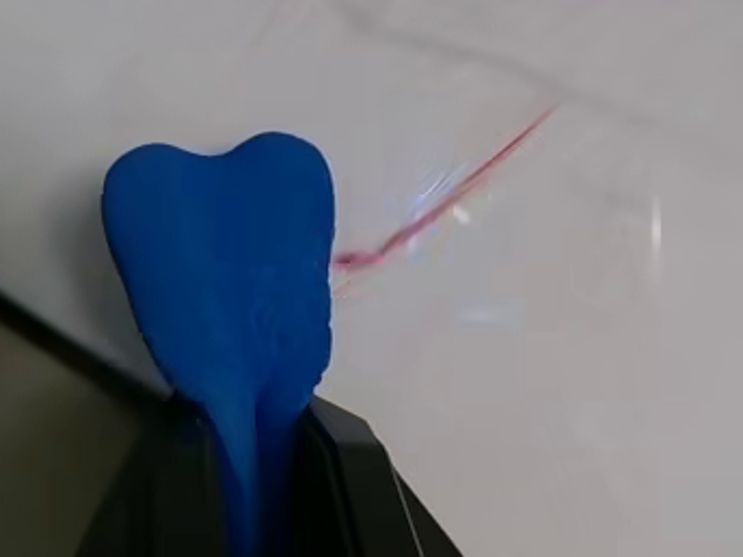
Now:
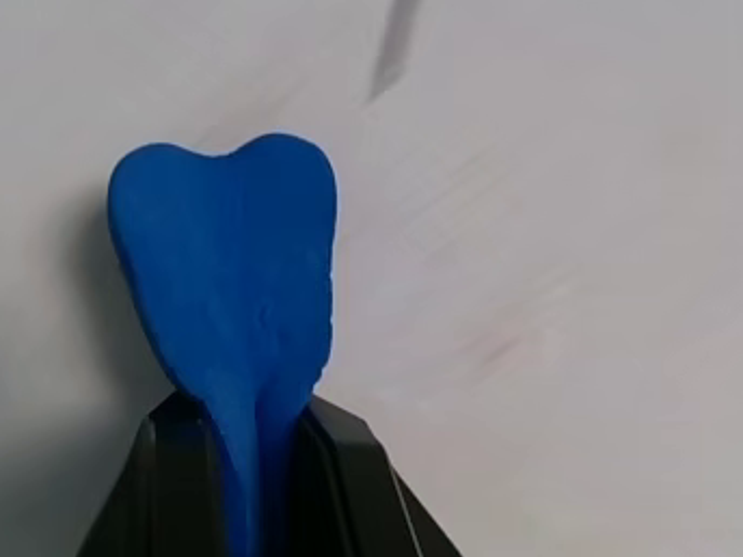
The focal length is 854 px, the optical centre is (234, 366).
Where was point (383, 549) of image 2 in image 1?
on the gripper
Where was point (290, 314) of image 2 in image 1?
moved
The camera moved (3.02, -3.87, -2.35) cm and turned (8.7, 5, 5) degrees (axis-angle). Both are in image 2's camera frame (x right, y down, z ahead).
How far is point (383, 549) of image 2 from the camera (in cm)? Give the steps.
Match in image 1: it moves with the camera, so can't triangulate
Depth by eye ≈ 9.1 cm
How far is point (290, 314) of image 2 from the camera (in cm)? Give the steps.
Match in image 1: it moved, so can't triangulate
Depth by eye ≈ 12.1 cm
